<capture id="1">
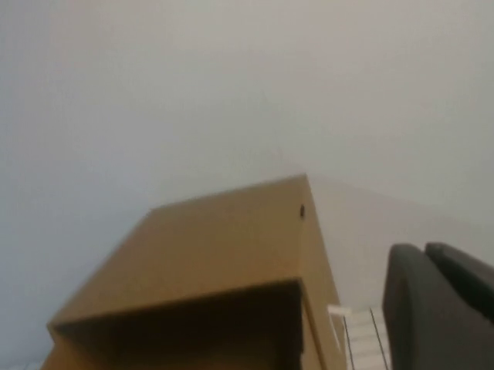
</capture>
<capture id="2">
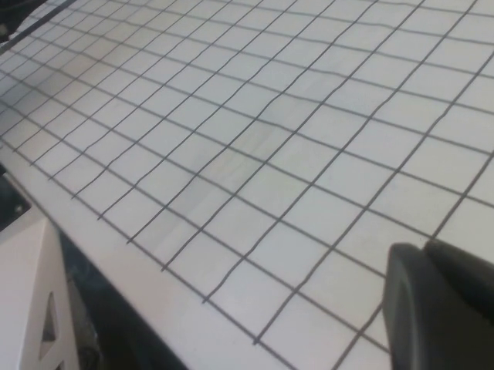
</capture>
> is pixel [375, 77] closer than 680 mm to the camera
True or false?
true
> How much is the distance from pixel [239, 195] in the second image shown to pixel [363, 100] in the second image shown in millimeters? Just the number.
137
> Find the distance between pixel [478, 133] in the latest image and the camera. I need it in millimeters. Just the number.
341
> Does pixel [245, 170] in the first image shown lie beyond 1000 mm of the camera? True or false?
false
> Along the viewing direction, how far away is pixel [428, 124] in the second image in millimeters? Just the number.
361
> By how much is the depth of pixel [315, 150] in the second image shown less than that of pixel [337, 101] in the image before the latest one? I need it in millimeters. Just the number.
280
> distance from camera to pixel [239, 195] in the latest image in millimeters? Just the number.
369
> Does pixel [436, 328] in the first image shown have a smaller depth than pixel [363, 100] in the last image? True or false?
true
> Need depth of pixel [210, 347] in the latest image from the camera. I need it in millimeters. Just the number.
292
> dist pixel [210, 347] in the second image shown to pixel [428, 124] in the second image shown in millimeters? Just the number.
231
